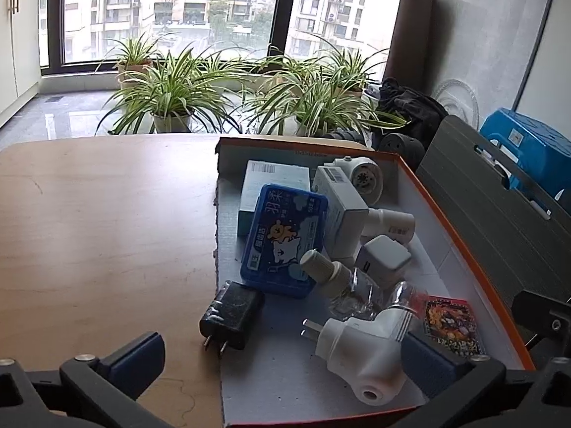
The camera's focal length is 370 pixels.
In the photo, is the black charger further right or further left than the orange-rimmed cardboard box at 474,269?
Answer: left
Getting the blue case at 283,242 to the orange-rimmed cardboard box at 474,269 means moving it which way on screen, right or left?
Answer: right
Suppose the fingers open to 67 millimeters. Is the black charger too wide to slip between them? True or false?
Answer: false
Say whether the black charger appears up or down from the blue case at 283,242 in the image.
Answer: down
